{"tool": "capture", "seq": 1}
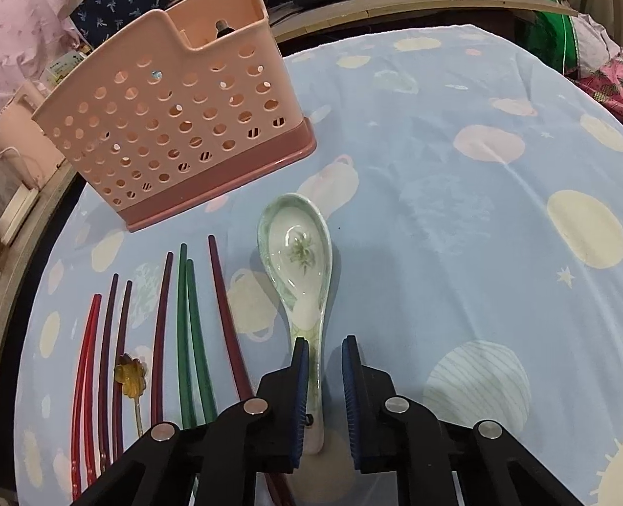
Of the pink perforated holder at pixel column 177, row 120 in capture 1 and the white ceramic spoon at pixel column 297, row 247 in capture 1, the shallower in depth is the white ceramic spoon.
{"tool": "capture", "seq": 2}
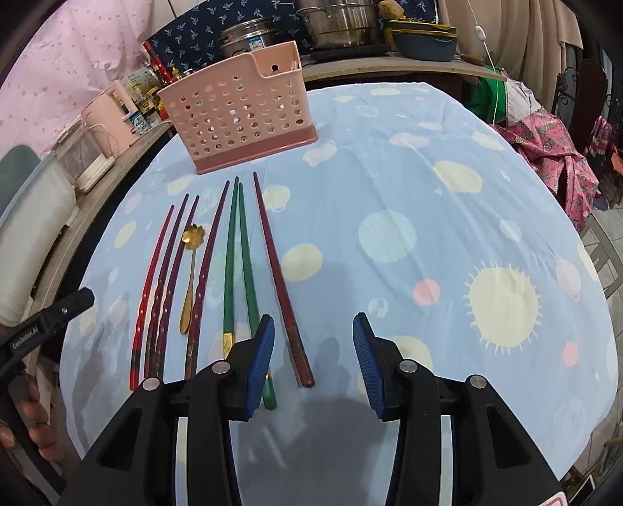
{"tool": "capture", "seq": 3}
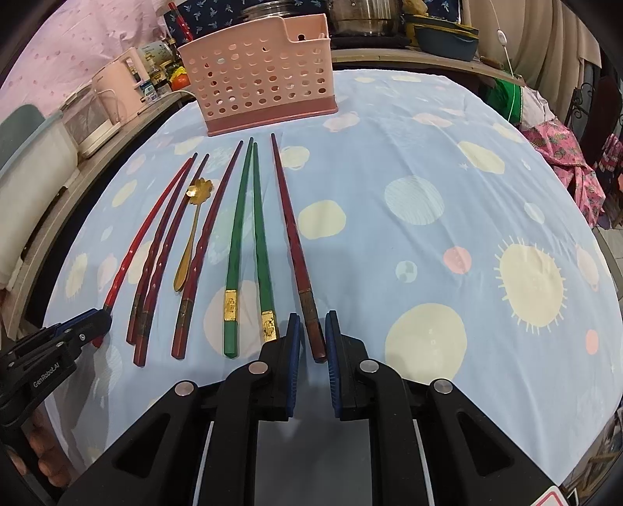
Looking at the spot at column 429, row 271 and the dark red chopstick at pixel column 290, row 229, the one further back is the dark red chopstick at pixel column 290, row 229.
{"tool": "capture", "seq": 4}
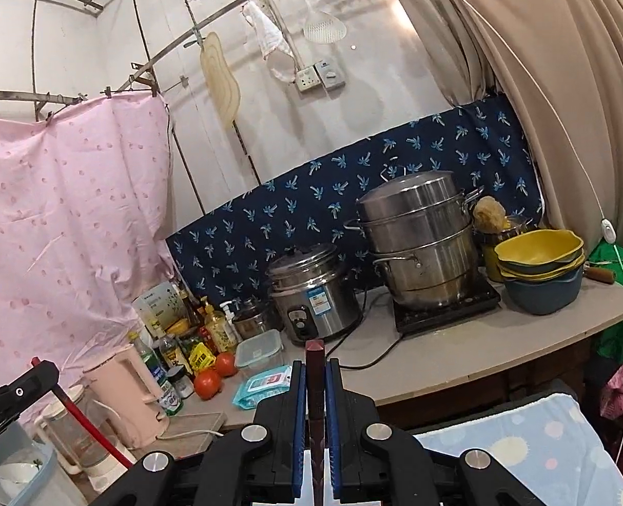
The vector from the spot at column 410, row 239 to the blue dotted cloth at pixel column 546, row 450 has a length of 53.3 cm.
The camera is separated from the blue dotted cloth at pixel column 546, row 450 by 29.8 cm.
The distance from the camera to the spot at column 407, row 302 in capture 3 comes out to 12.3 cm.
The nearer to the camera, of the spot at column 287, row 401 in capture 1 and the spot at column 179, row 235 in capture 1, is the spot at column 287, row 401 in capture 1.
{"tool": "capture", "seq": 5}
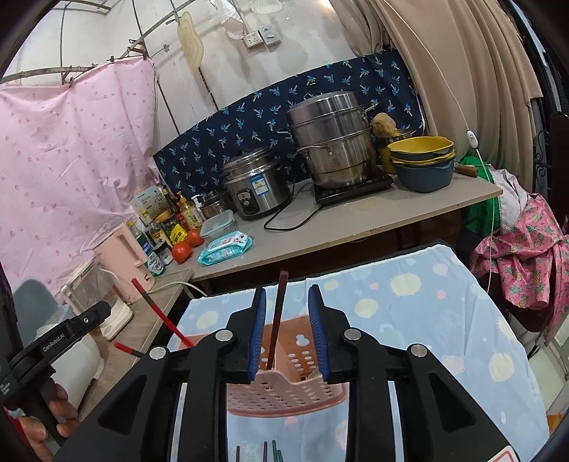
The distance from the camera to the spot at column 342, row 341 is 7.5 cm.
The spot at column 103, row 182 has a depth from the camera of 74.5 cm.
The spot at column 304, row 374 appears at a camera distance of 28.9 cm.
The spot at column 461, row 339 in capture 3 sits 10.6 cm from the camera.
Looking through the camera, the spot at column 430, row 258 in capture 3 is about 13.5 cm away.
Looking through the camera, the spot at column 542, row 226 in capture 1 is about 12.1 cm away.
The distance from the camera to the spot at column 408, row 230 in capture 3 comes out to 14.8 cm.
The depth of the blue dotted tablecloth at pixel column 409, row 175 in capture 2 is 21.4 cm.
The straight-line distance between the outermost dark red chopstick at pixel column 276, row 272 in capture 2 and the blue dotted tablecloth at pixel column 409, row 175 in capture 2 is 15.7 cm.
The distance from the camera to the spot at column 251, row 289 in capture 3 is 14.3 cm.
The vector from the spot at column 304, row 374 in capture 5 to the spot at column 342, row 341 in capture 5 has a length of 27.2 cm.
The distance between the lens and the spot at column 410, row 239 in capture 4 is 71.9 cm.
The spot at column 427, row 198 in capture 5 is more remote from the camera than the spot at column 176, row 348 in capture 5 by 14.1 cm.
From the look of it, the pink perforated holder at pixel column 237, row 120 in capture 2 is 26.1 cm from the camera.
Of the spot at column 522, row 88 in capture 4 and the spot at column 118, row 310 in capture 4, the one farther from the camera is the spot at column 118, row 310 in capture 4.
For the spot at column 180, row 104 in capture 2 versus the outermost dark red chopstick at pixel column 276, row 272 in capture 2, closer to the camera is the outermost dark red chopstick at pixel column 276, row 272 in capture 2.
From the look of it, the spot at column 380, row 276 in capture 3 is 13.4 cm from the camera.
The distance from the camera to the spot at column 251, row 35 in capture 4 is 111.0 cm.
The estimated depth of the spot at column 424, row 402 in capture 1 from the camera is 10.2 cm.
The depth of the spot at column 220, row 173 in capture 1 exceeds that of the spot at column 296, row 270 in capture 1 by 6.7 cm.
